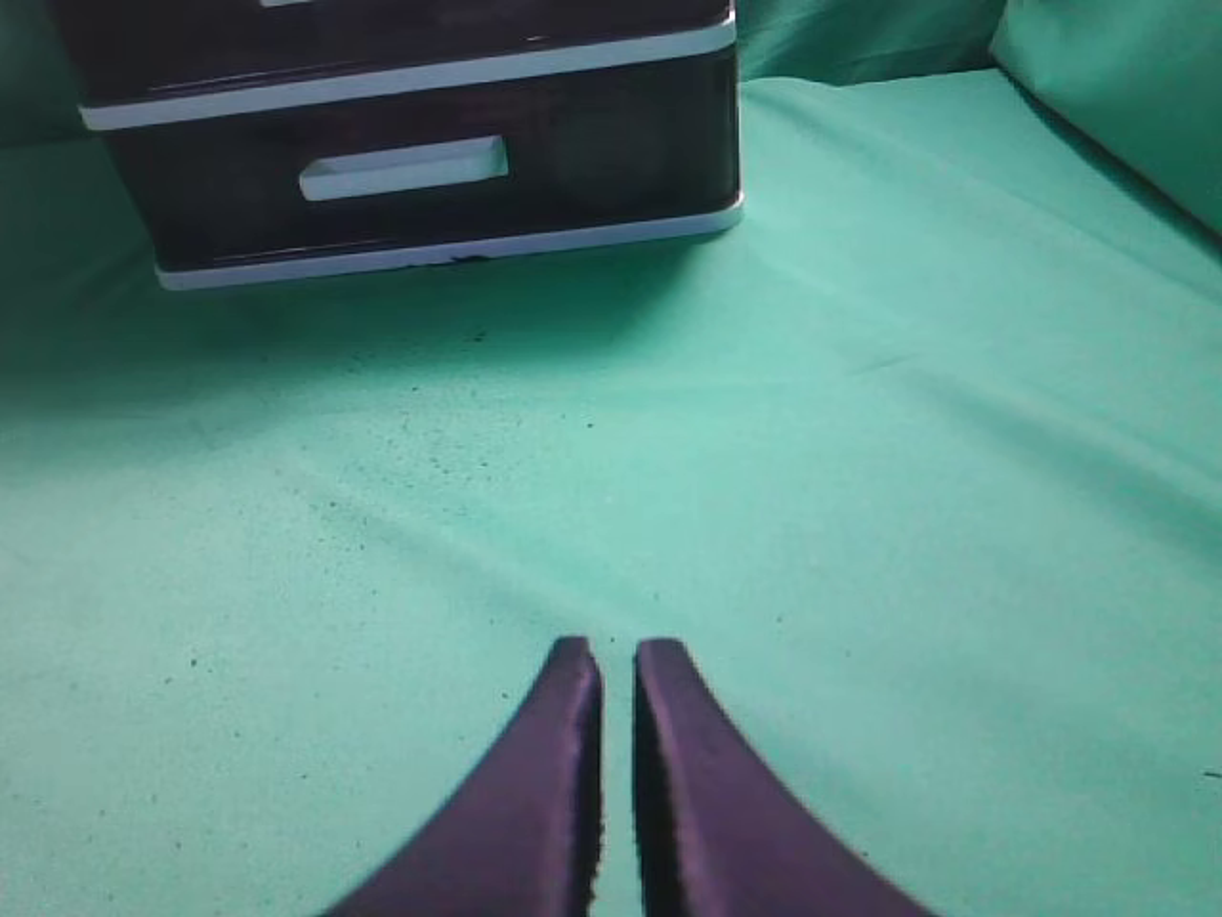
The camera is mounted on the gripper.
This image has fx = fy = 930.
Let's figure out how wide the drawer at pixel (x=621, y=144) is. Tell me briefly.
About 78 mm, judging by the image.

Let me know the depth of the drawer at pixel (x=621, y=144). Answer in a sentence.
That's 467 mm.

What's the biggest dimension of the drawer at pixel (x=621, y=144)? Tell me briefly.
Maybe 320 mm.

